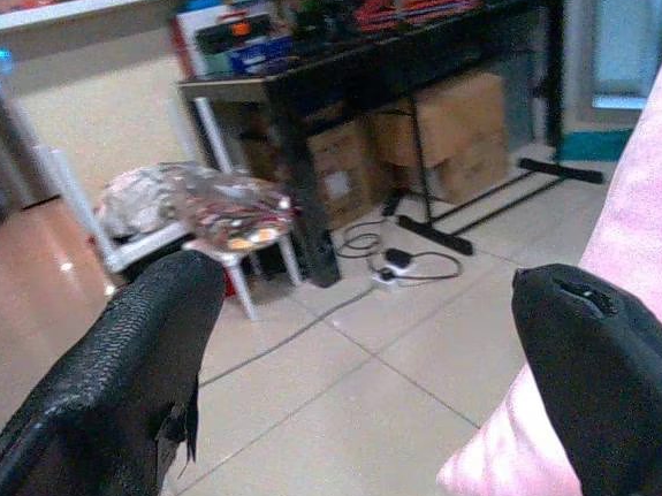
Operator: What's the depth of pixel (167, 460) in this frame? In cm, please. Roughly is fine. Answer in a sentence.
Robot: From the viewpoint of this photo, pixel (167, 460) is 8 centimeters away.
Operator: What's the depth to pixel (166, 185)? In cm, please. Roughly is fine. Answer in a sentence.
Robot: The camera sees pixel (166, 185) at a depth of 151 centimeters.
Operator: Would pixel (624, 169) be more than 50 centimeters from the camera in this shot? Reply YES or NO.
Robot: NO.
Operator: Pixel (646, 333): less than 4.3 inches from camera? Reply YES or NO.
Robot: YES.
